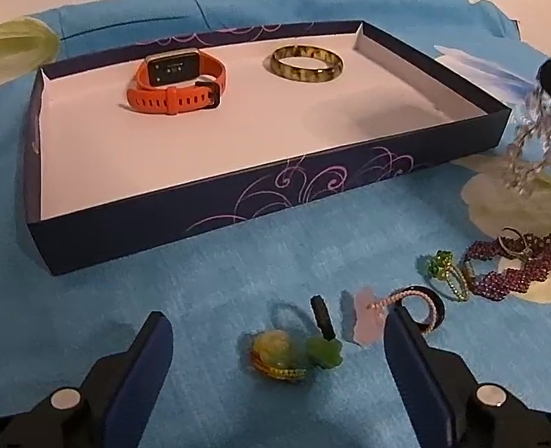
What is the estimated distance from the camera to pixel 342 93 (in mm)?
296

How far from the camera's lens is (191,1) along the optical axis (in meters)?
0.367

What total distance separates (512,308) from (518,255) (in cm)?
3.7

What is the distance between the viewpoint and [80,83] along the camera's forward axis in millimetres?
273

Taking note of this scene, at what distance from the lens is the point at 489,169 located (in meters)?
0.242

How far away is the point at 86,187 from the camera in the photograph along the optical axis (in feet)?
0.665

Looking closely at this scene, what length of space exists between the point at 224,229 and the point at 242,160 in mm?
55

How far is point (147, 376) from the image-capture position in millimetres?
96

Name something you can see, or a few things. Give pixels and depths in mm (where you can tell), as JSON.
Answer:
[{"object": "purple beaded bracelet", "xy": [516, 264]}, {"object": "dark ring", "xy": [430, 307]}, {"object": "green ring", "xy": [446, 267]}, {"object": "navy box", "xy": [274, 203], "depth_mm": 194}, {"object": "mottled bangle", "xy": [308, 64]}, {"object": "orange watch", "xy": [176, 86]}]

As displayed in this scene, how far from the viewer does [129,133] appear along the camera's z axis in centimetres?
24.0

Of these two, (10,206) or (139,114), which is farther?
(139,114)

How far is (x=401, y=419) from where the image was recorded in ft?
0.421

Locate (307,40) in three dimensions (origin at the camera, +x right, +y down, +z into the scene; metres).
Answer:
(0.029, -0.166, 0.343)

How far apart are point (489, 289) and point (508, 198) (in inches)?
3.14

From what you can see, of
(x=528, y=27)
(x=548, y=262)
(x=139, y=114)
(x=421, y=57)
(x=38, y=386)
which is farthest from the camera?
(x=528, y=27)

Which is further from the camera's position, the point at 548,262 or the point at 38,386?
the point at 548,262

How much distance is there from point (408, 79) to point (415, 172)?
13.5cm

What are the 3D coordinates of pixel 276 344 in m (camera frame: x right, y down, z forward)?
(0.000, 0.043, 0.141)
